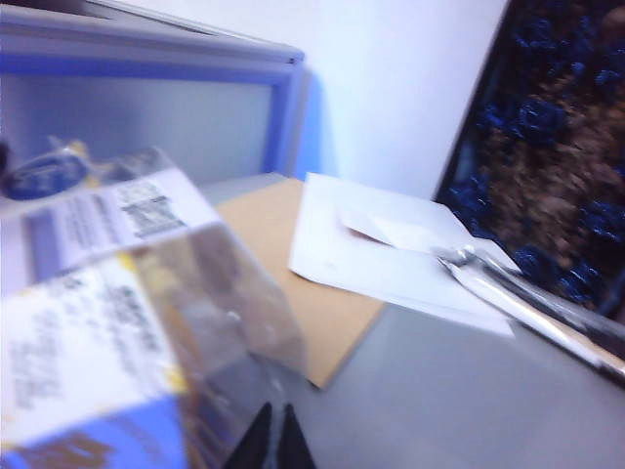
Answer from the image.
how far do I still have to push forward to be even with the brown envelope

around 11.7 cm

Relative to the gripper, is the brown envelope on the left? (Y/N)

N

